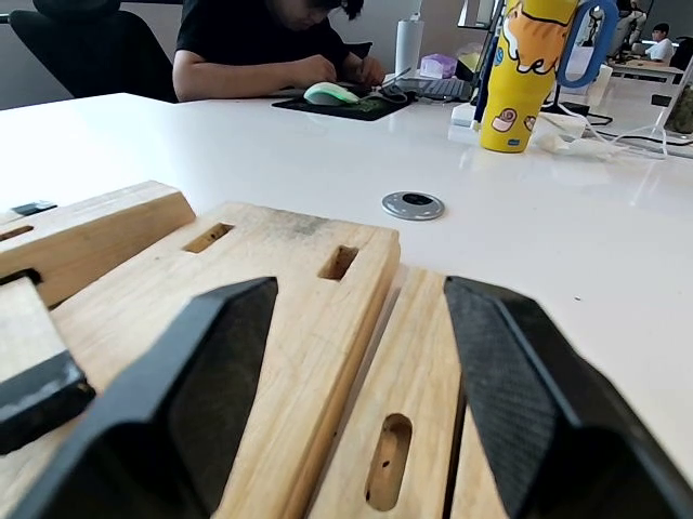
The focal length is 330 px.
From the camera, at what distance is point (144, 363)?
61mm

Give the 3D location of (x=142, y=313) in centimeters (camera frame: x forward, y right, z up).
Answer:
(14.6, -9.3, -1.7)

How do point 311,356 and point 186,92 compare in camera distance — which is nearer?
point 311,356

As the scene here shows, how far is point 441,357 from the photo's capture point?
0.138 m

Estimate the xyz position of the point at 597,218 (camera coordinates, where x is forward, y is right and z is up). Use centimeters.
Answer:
(30.0, 22.4, 5.2)

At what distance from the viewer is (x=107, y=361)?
12.4 centimetres

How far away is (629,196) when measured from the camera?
1.147 feet

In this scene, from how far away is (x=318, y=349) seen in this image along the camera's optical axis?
0.134m

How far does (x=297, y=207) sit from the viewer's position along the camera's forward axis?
0.295m

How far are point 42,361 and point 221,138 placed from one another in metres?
0.423

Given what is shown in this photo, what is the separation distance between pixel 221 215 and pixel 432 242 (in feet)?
0.509

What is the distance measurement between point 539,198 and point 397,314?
0.858ft

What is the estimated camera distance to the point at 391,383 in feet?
0.418

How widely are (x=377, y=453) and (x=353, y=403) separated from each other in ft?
0.072

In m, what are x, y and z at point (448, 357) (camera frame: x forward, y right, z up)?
(0.138, 0.041, -0.034)

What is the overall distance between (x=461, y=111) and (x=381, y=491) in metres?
0.658

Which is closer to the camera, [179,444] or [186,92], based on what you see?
[179,444]

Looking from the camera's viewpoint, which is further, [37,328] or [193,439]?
[37,328]

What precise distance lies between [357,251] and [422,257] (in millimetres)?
61

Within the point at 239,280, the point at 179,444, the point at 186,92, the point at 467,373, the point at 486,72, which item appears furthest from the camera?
the point at 186,92

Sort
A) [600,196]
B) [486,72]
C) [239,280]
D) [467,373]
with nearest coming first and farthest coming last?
[467,373] → [239,280] → [600,196] → [486,72]

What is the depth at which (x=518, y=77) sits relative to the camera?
42.3 cm

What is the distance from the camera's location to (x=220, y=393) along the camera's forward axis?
6.9 cm
